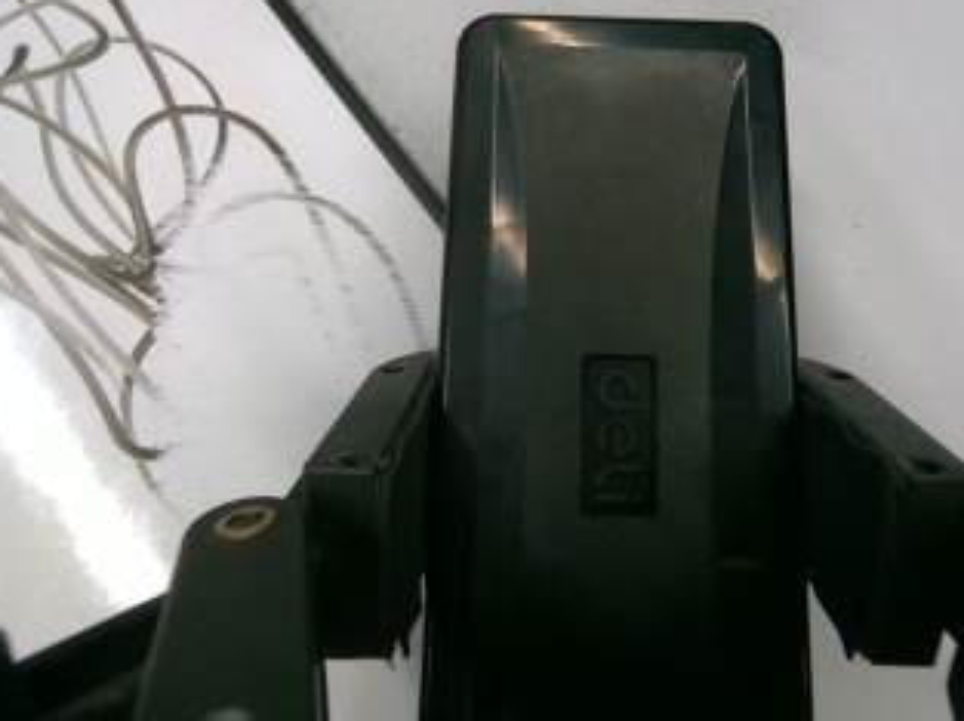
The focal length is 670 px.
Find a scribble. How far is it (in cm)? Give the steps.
Location: (69, 254)
Opposite edges: (20, 304), (236, 111)
Size in pixels = sqrt((236 - 20)^2 + (304 - 111)^2) = 290 px
Actual size ≈ 4.8 cm
Distance = focal length * actual size / size in pixels = 670 * 4.8 / 290 = 11.1 cm
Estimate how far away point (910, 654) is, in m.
0.069
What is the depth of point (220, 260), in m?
0.115
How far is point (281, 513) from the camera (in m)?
0.062
